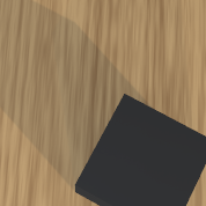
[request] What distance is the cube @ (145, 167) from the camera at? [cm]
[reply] The cube @ (145, 167) lies at roughly 24.7cm from the camera.
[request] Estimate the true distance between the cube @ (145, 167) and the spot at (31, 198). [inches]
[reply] Going straight from the cube @ (145, 167) to the spot at (31, 198) covers 2.8in.
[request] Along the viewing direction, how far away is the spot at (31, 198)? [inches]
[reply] Along the camera's viewing axis, the spot at (31, 198) is 11.3in out.
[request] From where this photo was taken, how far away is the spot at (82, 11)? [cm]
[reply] The camera sees the spot at (82, 11) at a depth of 31.1cm.
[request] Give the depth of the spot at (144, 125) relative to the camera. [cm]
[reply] The z-distance from the camera to the spot at (144, 125) is 25.1cm.
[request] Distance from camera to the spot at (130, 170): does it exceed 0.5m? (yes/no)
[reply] no
